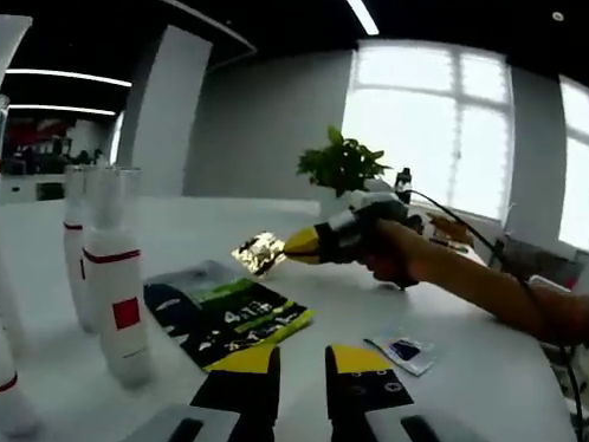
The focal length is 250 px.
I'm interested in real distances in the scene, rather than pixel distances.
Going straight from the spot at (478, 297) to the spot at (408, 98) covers 2.40 metres.
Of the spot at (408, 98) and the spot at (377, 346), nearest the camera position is the spot at (377, 346).
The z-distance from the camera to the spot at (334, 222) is 0.30 metres.
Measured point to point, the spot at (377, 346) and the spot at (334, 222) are 0.16 metres apart.
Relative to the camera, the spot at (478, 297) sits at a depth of 0.24 metres.
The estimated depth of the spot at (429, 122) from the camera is 1.98 metres.
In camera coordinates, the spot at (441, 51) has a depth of 1.80 metres.
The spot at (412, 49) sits 1.97 metres from the camera.
